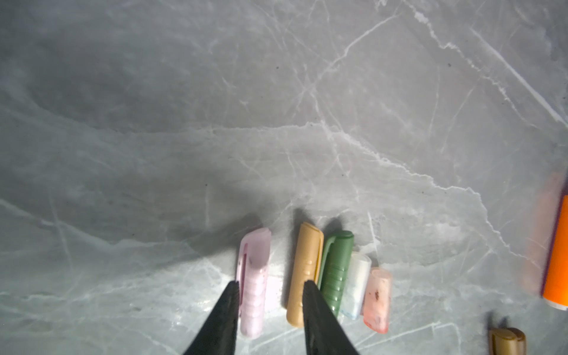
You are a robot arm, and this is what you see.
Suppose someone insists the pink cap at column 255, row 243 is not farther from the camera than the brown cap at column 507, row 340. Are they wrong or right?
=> right
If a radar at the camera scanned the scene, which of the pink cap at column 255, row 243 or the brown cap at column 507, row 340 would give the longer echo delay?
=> the brown cap
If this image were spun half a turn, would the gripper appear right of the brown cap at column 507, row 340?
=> yes
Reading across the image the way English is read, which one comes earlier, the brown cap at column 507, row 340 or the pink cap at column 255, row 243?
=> the pink cap
